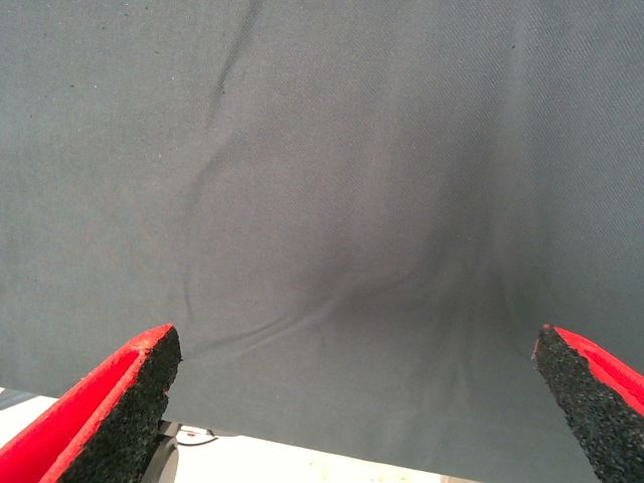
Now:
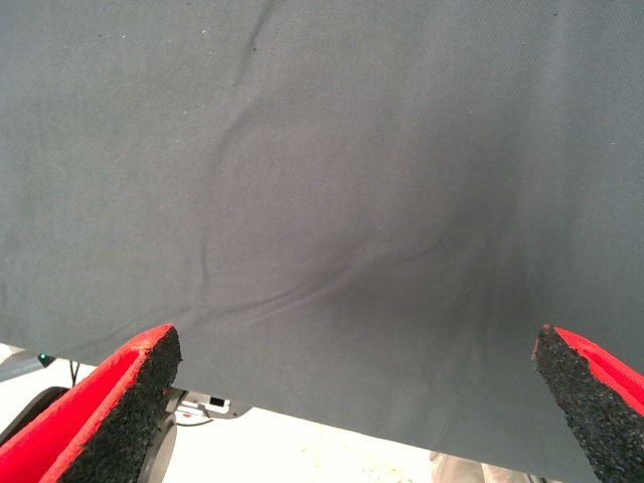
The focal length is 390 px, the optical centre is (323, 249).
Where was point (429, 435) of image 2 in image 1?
[421, 456]
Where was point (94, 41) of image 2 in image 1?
[67, 92]
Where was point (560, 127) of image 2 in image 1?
[528, 152]
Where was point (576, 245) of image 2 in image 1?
[552, 264]
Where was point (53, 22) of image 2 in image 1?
[27, 76]
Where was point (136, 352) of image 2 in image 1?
on the gripper
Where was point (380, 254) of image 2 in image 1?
[360, 282]
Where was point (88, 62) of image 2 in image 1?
[62, 112]
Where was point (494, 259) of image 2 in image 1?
[473, 282]
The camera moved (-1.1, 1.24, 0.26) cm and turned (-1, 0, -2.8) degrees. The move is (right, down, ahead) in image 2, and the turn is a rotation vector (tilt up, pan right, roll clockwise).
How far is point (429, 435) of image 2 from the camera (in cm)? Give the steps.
Same point in image 1: (421, 456)
Lens distortion: small
With the camera's turn undone = (421, 456) rotated by (1, 0, 2.8) degrees = (410, 452)
Parallax in x = 410 - 429 = -19 px
Pixels from centre = 410 - 323 = 87 px
Depth = (focal length * move right - pixels from centre * move ahead) / parallax = (390 * (-1.1) - 87 * 0.26) / (-19) = (-429 - 22.62) / (-19) = -451.62 / (-19) = 23.8 cm
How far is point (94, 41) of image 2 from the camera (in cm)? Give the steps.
Same point in image 1: (67, 92)
Lens distortion: small
With the camera's turn undone = (67, 92) rotated by (1, 0, 2.8) degrees = (73, 72)
Parallax in y = 72 - 41 = 31 px
Pixels from centre = 72 - 249 = -177 px
Depth = (focal length * move down - pixels from centre * move ahead) / parallax = (390 * 1.24 - (-177) * 0.26) / 31 = (483.6 - (-46.02)) / 31 = 529.62 / 31 = 17.1 cm
